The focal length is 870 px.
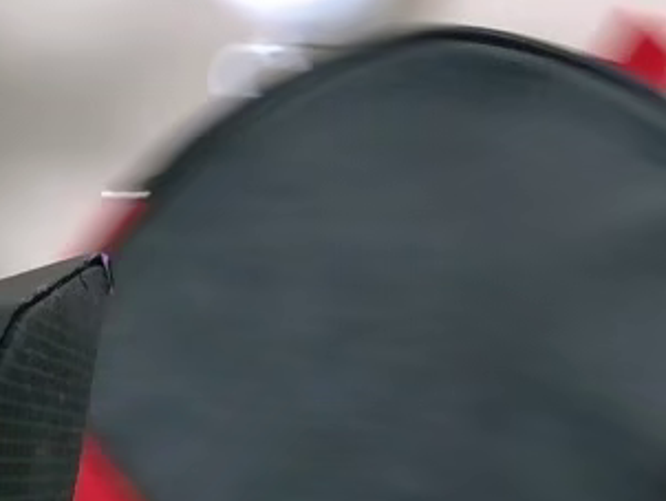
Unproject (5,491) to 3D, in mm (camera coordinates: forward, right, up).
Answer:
(71, -27, -20)

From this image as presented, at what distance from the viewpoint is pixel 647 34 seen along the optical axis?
0.25 meters

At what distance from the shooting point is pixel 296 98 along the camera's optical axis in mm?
256

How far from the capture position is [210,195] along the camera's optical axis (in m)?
0.25

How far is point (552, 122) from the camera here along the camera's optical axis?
230 mm

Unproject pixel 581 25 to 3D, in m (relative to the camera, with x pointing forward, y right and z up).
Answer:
(0.263, 0.075, 0.069)

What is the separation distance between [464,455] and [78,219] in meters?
0.15

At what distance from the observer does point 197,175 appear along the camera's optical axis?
25.3 cm

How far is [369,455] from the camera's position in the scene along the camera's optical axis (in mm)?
197

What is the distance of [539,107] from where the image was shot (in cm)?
23.3

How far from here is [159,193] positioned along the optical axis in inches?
9.99

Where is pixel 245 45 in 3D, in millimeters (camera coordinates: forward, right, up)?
(293, -30, 70)

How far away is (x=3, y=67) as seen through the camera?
13.28 inches
